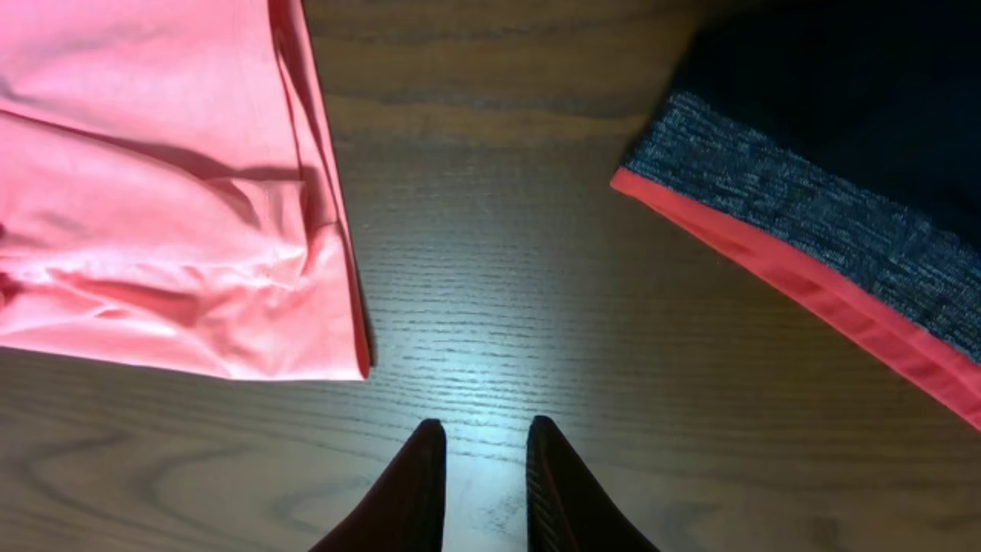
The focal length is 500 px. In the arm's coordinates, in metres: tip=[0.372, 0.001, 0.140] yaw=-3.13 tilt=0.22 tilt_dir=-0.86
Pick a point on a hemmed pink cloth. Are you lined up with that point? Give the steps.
Hemmed pink cloth: at (917, 354)
Where the gripper would land: (532, 266)
Gap right in the picture ≈ 0.167 m
Gap up in the picture ≈ -0.030 m
Picture right, in the arm's axes = (cos(yaw), sin(yaw)) = (cos(-3.13), sin(-3.13)) = (-1.000, -0.012)
Picture up, in the arm's axes = (-sin(yaw), cos(yaw)) = (0.012, -1.000)
Move = gap right · picture right + gap up · picture up = 0.167 · (-1.000, -0.012) + (-0.030) · (0.012, -1.000) = (-0.167, 0.028) m
New position = tip + move = (0.372, 0.001) + (-0.167, 0.028) = (0.205, 0.029) m
Length of the move = √((-0.167)² + 0.028²) = 0.169 m
Lined up (within 0.02 m)? 0.169 ≥ 0.02, so no
